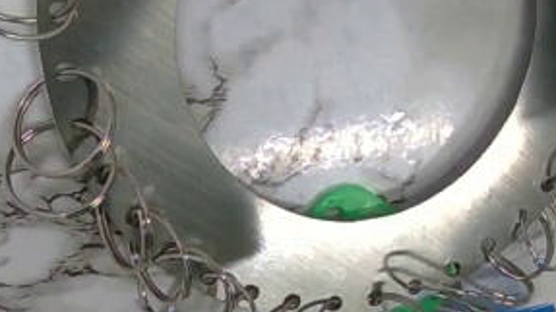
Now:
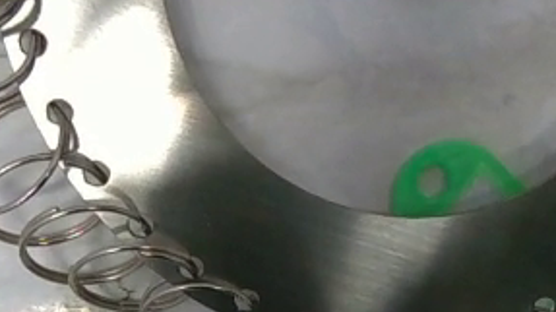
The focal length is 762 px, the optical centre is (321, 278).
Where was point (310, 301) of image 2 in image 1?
moved
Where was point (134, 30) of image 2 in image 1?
out of view
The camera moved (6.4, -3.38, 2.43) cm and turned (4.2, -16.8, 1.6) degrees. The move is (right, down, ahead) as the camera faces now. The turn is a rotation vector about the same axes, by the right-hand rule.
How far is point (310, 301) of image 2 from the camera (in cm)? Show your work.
Same point in image 1: it moved, so can't triangulate
Depth by eye ≈ 14.3 cm
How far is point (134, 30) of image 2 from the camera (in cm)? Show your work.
Same point in image 1: out of view, so can't triangulate
Depth by eye ≈ 12.9 cm
